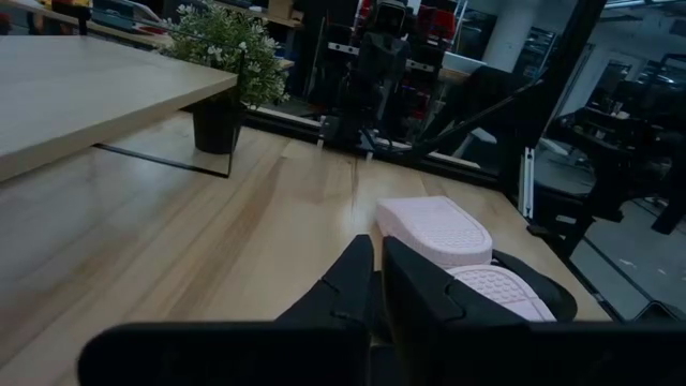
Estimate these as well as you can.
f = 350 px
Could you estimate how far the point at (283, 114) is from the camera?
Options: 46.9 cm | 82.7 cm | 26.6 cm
82.7 cm
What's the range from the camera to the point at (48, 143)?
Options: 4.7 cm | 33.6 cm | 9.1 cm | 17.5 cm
17.5 cm
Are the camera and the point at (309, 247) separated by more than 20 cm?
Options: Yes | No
Yes
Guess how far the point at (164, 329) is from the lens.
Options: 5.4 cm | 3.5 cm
3.5 cm
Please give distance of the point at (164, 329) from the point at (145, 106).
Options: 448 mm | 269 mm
269 mm
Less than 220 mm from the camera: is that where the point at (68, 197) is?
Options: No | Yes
No
